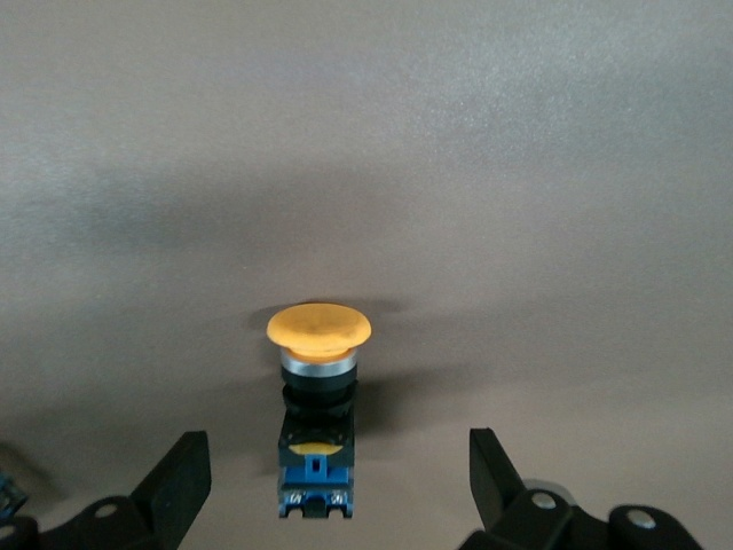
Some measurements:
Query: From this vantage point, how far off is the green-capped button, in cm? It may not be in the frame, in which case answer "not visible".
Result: not visible
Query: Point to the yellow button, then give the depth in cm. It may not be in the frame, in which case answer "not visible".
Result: (322, 327), 16.4 cm
